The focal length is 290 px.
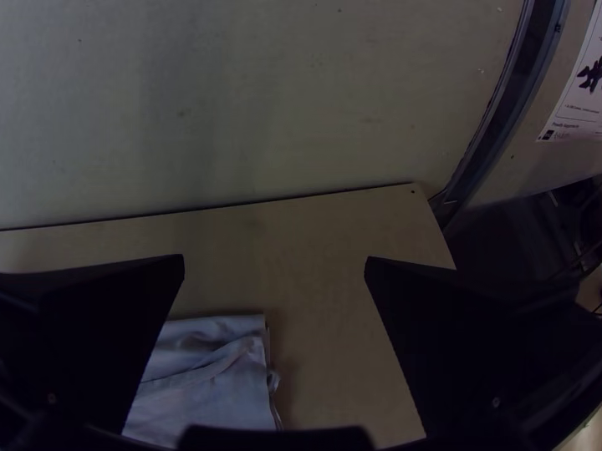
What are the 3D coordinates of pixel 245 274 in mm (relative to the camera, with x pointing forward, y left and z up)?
(413, 80, -73)

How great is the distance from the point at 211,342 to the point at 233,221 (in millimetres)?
197

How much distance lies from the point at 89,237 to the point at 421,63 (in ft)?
1.987

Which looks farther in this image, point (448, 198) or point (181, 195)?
point (448, 198)

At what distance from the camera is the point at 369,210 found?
0.478 meters

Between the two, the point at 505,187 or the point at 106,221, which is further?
the point at 505,187

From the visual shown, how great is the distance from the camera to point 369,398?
32.7 cm

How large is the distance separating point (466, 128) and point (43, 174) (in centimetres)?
75.0

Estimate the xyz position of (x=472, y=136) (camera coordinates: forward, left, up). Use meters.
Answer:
(0.450, -0.326, 0.154)

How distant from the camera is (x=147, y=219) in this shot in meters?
0.449

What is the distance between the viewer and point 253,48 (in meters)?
0.269

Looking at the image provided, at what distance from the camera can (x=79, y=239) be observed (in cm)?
41.5

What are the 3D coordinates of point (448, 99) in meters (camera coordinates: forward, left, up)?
(0.370, -0.233, 0.184)

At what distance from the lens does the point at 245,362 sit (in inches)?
13.15

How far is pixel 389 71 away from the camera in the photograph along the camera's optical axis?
0.319 meters

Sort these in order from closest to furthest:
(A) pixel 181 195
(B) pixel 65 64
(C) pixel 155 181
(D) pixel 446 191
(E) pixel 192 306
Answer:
(B) pixel 65 64 → (E) pixel 192 306 → (C) pixel 155 181 → (A) pixel 181 195 → (D) pixel 446 191

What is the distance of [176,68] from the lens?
26.9 cm

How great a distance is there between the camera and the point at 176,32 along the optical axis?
232mm

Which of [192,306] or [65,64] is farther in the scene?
[192,306]

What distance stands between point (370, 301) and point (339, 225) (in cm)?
13.1

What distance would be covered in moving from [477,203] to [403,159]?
13.34 inches

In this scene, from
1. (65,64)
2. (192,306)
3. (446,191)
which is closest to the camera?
(65,64)
